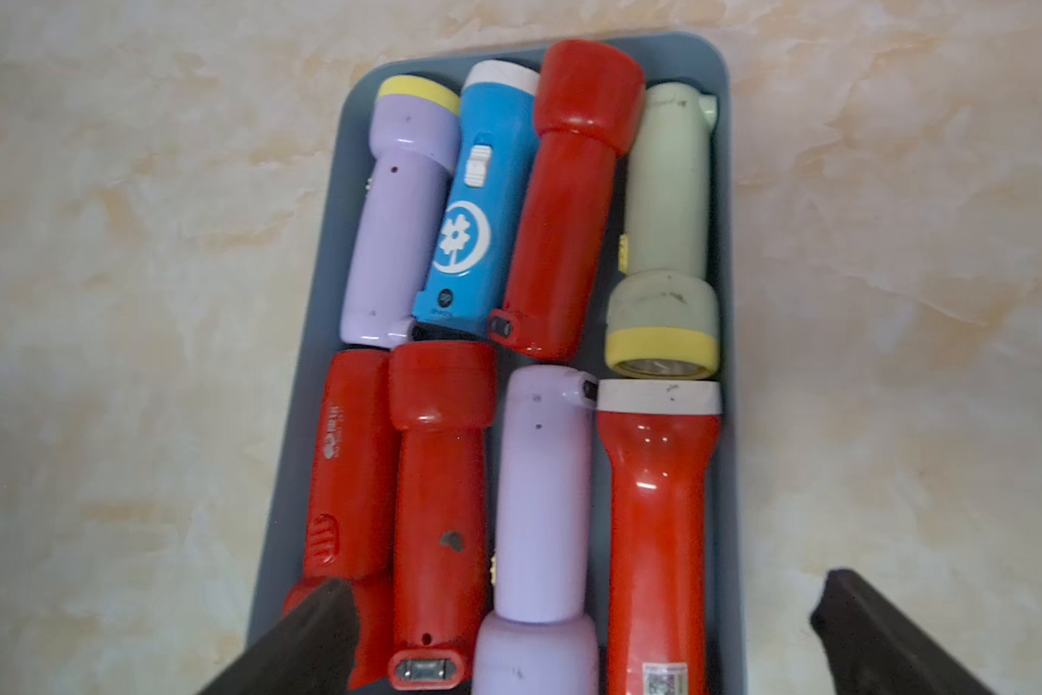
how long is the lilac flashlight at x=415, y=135 11.9 cm
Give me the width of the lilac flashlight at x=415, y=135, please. 3.4 cm
